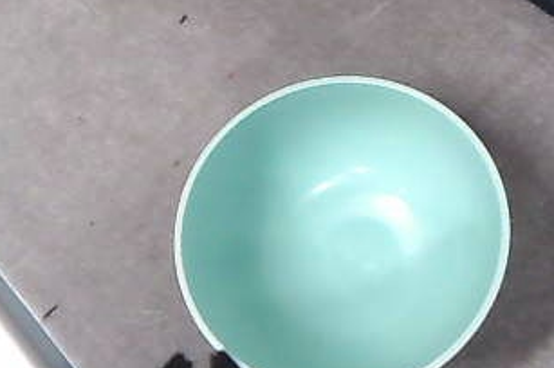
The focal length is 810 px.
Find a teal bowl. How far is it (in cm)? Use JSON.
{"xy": [340, 235], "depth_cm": 34.5}
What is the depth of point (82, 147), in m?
0.40
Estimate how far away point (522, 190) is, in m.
0.33
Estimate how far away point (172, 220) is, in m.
0.37
